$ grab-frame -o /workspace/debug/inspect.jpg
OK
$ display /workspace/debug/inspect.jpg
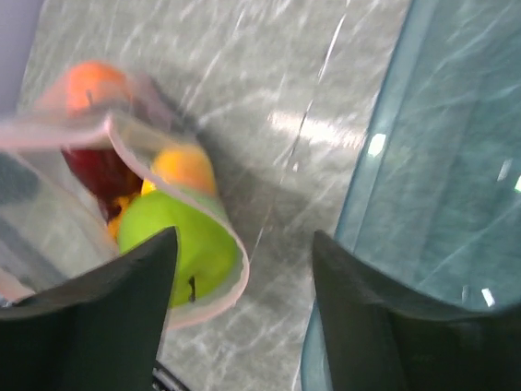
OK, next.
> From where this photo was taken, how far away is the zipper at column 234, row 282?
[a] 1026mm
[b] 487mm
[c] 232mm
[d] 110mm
c
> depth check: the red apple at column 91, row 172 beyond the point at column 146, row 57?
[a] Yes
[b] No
b
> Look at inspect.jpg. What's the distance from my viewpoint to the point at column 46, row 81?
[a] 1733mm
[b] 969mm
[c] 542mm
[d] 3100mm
c
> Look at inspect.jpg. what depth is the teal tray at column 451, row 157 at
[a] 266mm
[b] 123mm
a
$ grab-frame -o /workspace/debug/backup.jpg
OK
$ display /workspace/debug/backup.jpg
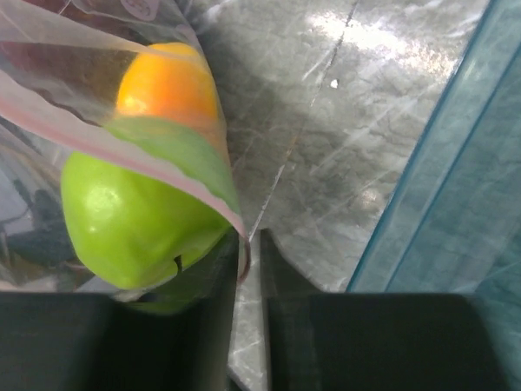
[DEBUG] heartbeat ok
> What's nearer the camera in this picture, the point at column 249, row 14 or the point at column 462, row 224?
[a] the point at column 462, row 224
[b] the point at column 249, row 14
a
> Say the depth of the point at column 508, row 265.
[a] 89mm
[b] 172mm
b
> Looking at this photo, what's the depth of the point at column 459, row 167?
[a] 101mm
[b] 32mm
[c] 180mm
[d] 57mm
c
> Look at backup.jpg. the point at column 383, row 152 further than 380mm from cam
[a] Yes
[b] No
b
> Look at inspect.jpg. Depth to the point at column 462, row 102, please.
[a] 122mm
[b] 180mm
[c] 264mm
c
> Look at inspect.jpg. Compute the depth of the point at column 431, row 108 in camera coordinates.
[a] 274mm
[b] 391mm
a
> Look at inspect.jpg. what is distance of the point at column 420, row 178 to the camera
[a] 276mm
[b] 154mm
a
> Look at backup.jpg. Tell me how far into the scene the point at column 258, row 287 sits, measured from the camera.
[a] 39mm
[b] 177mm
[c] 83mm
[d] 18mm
c
